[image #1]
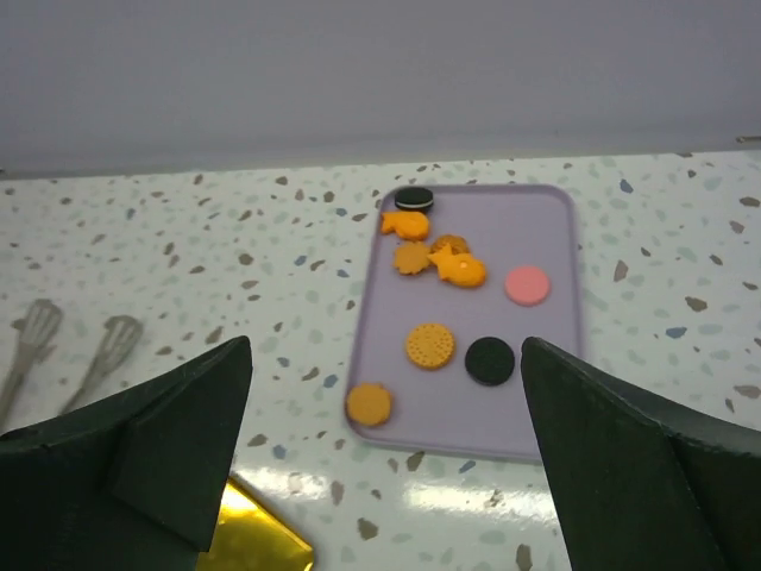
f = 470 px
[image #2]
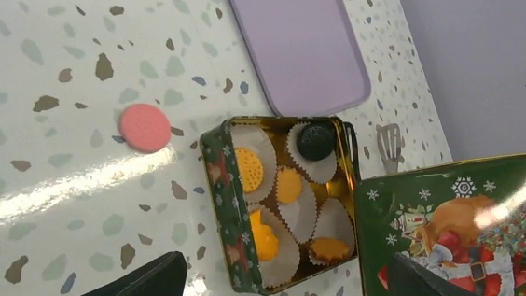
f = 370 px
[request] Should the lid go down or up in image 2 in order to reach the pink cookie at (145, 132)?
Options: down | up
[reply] up
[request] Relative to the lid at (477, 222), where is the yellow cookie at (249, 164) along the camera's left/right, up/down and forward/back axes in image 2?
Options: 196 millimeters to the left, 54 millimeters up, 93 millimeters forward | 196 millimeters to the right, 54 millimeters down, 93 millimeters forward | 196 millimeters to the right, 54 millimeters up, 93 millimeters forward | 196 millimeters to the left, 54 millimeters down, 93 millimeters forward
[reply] 196 millimeters to the left, 54 millimeters up, 93 millimeters forward
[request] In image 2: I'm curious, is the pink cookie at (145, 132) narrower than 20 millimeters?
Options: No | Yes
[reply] No
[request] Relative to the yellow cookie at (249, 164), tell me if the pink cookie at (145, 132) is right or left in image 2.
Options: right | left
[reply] left
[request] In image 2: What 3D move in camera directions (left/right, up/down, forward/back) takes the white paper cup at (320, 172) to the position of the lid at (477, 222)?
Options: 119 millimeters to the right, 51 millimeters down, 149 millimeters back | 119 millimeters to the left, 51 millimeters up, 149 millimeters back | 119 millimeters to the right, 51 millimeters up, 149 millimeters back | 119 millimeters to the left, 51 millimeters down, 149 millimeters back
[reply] 119 millimeters to the right, 51 millimeters down, 149 millimeters back
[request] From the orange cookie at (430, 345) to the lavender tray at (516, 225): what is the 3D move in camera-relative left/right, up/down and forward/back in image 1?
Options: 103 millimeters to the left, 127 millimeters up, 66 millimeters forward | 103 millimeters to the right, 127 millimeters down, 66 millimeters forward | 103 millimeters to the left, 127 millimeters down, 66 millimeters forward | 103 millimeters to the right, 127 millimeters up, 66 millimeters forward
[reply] 103 millimeters to the right, 127 millimeters up, 66 millimeters forward
